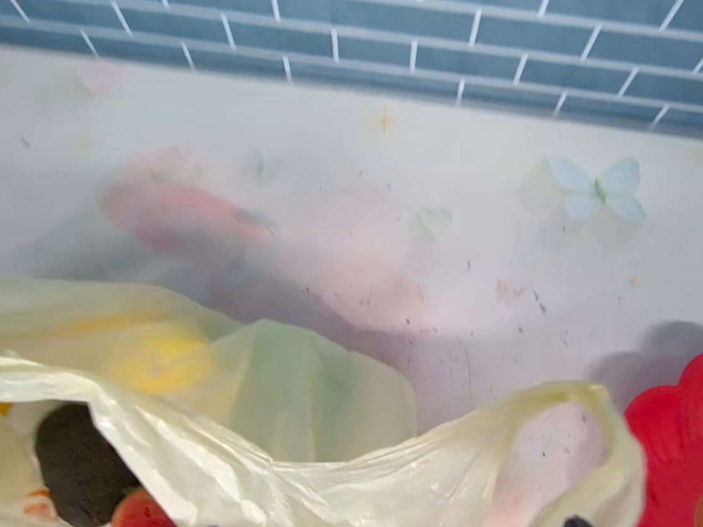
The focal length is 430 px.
[request] Who's closer to the camera, the spot at pixel x=527, y=123 or the spot at pixel x=432, y=394?
[reply] The spot at pixel x=432, y=394 is closer to the camera.
[request] Work out how far the spot at pixel x=186, y=152 is from the camera's viewpoint. Roughly is fine.
[reply] Its depth is about 0.49 metres.
[request] Measure the spot at pixel x=144, y=248 to the spot at pixel x=527, y=123, straight line. Roughly is fine.
[reply] Just about 0.44 metres.
